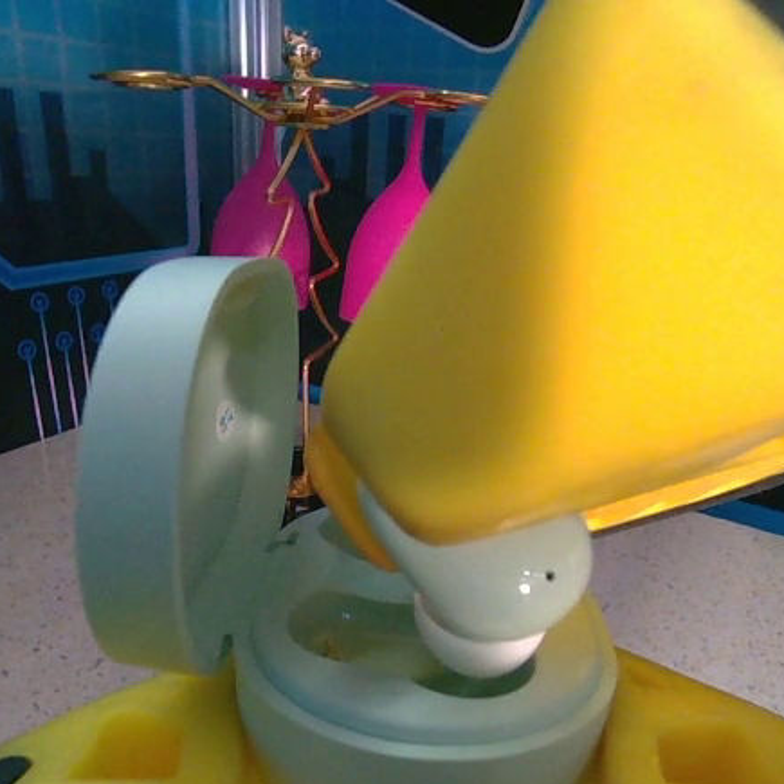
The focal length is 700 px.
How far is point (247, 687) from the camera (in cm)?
6.3
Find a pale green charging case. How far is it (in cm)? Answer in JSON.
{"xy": [408, 761], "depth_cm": 5.6}
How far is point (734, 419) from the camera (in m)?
0.04
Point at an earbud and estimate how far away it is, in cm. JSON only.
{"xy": [492, 593], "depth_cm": 5.2}
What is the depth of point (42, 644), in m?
0.40
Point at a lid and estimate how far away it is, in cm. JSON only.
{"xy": [231, 359], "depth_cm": 8.8}
